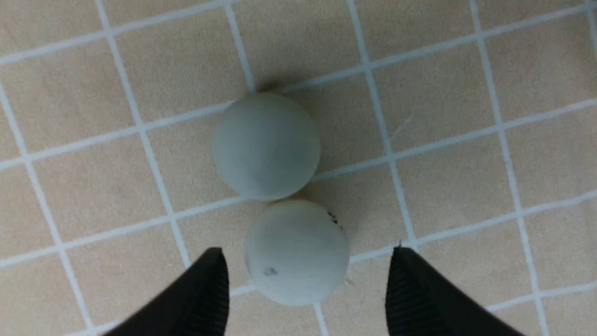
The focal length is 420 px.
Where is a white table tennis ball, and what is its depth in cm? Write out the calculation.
Position in the image: (266, 146)
Edge pixels: (211, 146), (320, 146)
Apparent size = 320 - 211 = 109 px
Physical size ~ 3.7 cm
Distance from the camera = focal length * physical size / apparent size = 420 * 3.7 / 109 = 14.3 cm
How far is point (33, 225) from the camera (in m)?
0.173
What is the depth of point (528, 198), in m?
0.183
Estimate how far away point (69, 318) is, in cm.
17.9
